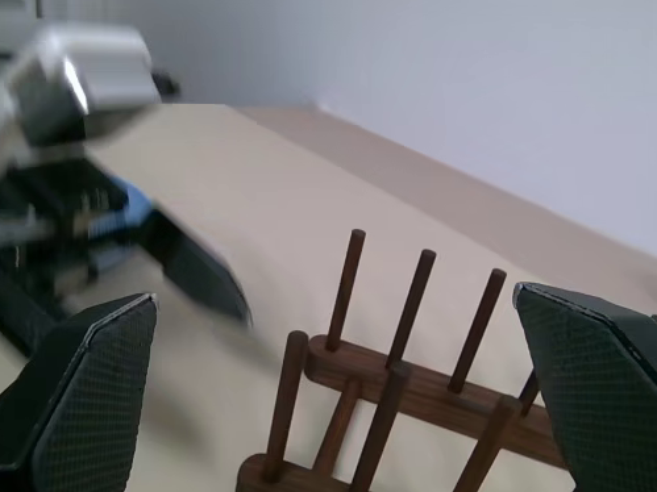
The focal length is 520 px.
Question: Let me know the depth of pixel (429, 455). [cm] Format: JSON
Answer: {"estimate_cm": 26.7}

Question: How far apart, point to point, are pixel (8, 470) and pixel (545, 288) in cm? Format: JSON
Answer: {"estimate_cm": 9.1}

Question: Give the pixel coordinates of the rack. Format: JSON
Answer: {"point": [404, 483]}

